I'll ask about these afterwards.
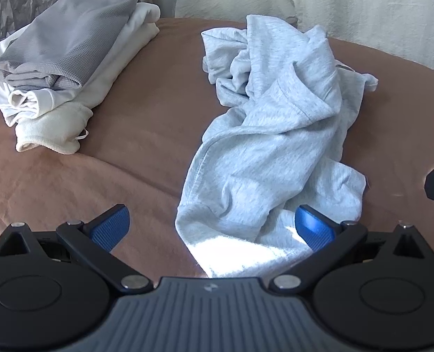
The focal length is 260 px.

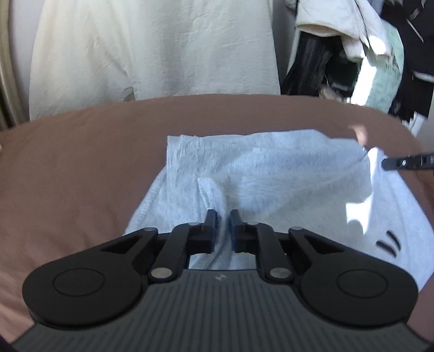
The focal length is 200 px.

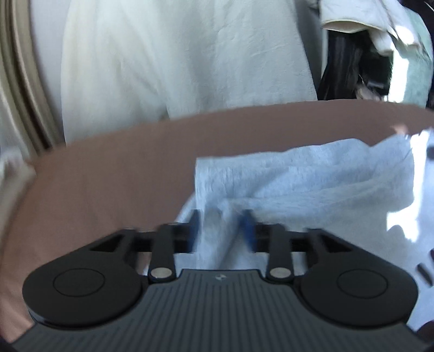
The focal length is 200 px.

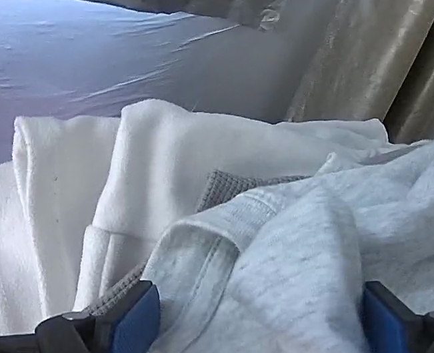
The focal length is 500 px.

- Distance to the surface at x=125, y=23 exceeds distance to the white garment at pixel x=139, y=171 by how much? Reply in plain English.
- The surface at x=125, y=23 is more remote from the camera than the white garment at pixel x=139, y=171 by 535mm.
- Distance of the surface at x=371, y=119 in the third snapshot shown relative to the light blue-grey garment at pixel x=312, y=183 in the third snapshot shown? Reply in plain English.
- The actual distance between the light blue-grey garment at pixel x=312, y=183 in the third snapshot shown and the surface at x=371, y=119 in the third snapshot shown is close to 303mm.
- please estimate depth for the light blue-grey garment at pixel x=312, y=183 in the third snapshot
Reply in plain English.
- In camera coordinates, the light blue-grey garment at pixel x=312, y=183 in the third snapshot has a depth of 179mm.
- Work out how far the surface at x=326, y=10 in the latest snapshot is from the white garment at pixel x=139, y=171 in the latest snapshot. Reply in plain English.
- The 3D distance between the surface at x=326, y=10 in the latest snapshot and the white garment at pixel x=139, y=171 in the latest snapshot comes to 811mm.
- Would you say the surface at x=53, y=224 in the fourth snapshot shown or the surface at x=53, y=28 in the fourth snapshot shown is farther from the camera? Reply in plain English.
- Between the surface at x=53, y=224 in the fourth snapshot shown and the surface at x=53, y=28 in the fourth snapshot shown, the greater distance from the camera belongs to the surface at x=53, y=28 in the fourth snapshot shown.
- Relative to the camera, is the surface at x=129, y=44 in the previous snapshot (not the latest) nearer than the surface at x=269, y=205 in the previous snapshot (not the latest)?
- no
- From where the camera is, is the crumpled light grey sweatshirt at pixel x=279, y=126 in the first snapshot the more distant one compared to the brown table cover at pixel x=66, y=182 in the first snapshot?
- no
